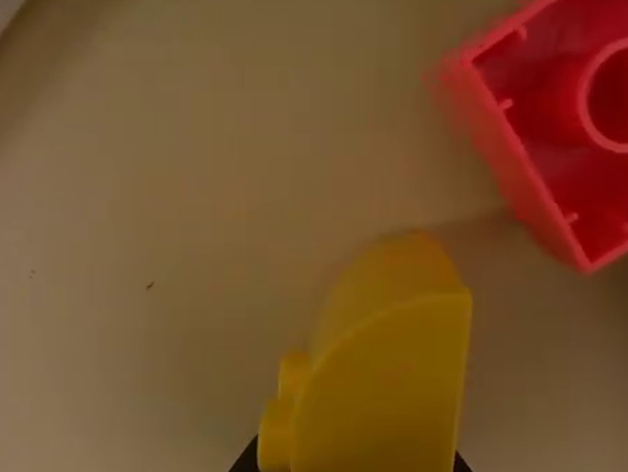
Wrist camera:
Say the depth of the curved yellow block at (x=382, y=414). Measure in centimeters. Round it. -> 6 centimeters
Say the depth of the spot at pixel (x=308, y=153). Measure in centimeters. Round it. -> 8 centimeters
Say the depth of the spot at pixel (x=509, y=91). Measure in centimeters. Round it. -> 8 centimeters
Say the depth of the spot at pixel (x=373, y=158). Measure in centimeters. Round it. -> 8 centimeters
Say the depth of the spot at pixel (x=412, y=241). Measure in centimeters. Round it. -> 9 centimeters
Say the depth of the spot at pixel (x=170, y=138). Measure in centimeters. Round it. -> 9 centimeters
